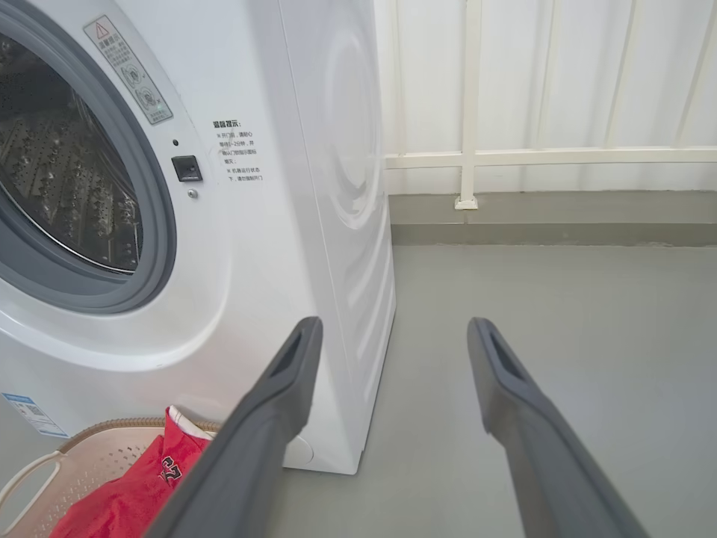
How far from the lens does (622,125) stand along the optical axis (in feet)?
3.154

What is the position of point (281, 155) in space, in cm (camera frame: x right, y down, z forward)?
(-5.9, -8.8, 28.5)

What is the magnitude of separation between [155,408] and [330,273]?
333 mm

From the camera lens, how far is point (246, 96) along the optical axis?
26.2cm

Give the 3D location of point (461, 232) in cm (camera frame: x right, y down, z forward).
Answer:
(30.2, -10.8, 105.0)

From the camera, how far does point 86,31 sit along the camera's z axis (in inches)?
11.02

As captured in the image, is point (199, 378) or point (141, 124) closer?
point (141, 124)

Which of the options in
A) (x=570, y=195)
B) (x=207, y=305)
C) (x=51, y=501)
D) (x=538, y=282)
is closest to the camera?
(x=207, y=305)

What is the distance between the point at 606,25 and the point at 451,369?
947mm

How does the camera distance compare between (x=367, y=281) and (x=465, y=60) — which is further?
(x=465, y=60)

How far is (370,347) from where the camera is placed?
1.937ft

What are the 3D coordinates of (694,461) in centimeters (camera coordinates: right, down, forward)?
(47.2, 27.1, 46.1)

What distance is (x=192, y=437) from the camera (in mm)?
477

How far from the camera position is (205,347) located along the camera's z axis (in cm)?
41.7

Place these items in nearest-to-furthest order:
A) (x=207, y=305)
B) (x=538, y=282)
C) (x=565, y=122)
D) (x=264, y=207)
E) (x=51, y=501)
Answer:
(x=264, y=207) → (x=207, y=305) → (x=51, y=501) → (x=538, y=282) → (x=565, y=122)

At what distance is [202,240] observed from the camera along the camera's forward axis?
0.365 metres

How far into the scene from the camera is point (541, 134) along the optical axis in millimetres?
996

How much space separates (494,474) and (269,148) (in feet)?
1.682

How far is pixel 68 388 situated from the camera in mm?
533

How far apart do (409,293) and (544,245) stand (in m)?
0.436

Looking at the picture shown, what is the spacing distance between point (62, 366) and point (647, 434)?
845mm

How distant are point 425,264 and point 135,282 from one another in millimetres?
731
